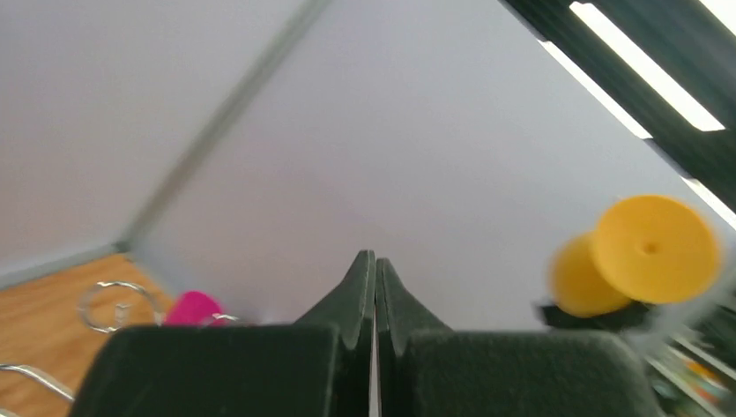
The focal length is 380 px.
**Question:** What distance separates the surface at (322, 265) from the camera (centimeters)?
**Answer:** 87.3 cm

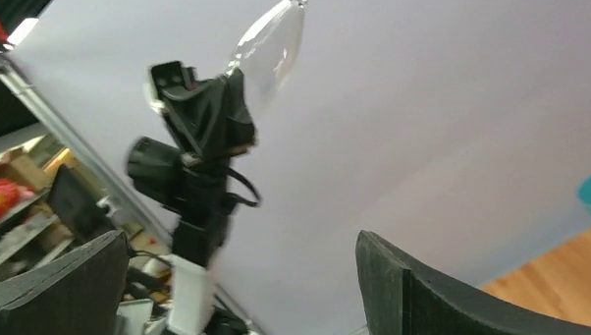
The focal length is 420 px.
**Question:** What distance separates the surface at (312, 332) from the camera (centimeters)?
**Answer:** 96.1 cm

